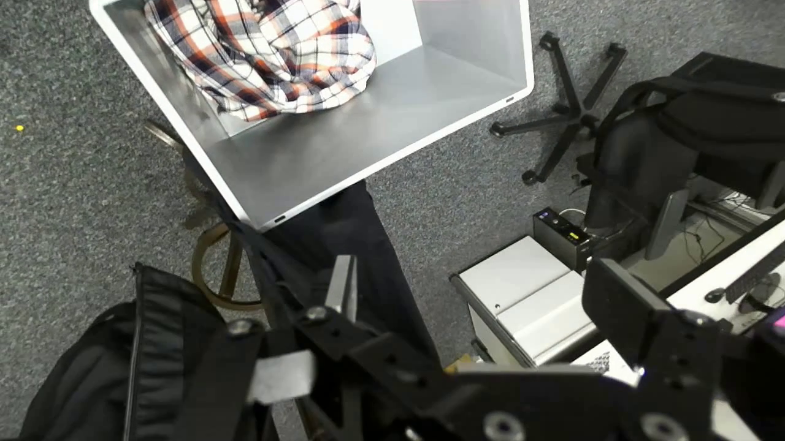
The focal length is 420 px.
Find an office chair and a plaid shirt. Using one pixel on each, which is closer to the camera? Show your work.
Office chair: pixel (650, 141), depth ≈ 138.3 cm
Plaid shirt: pixel (300, 56), depth ≈ 85.3 cm
Compare the depths: 85.3 < 138.3
Closer to the camera: plaid shirt
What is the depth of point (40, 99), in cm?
110.7
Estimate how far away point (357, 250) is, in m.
0.654
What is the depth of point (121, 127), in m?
1.214
